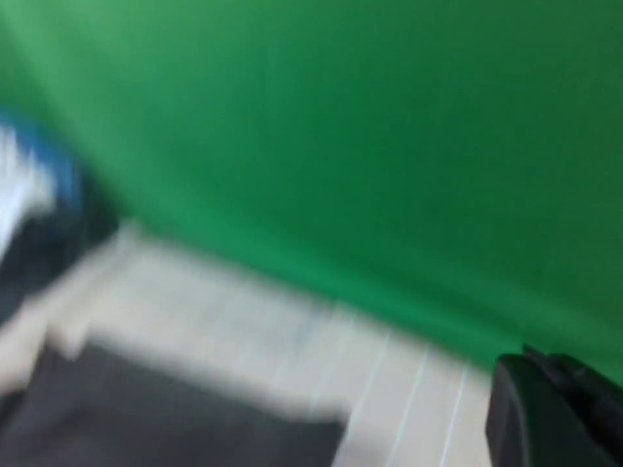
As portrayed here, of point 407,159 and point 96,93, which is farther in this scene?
point 96,93

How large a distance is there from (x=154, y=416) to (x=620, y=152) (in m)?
0.518

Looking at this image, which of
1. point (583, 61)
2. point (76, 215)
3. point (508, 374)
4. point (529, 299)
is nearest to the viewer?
point (508, 374)

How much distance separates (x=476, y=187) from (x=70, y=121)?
567mm

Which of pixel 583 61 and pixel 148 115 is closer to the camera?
pixel 583 61

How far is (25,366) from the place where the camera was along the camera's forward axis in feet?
2.277

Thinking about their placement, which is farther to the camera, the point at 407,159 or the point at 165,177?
the point at 165,177

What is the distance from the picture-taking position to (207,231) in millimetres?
812

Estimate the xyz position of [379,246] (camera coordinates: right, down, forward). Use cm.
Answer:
(8.1, 1.6, 69.4)

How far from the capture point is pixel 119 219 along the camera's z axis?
0.898m

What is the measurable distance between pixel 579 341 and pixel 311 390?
0.996 ft

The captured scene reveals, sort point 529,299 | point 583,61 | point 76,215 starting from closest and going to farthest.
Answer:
point 583,61 → point 529,299 → point 76,215

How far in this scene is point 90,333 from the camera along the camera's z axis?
2.437 feet

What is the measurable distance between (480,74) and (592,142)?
0.115 m

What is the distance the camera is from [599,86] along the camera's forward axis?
0.489 m

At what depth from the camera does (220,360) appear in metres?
0.707

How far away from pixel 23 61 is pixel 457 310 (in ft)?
2.190

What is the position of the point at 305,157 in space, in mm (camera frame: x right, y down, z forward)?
(-7, -87, 670)

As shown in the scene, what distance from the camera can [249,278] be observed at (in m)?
0.834

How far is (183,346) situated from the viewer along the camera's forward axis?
0.727 meters

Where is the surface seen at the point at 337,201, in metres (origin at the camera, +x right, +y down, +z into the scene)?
(0.031, -0.037, 0.685)

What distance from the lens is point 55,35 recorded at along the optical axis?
0.763 m

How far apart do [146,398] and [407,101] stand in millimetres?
418
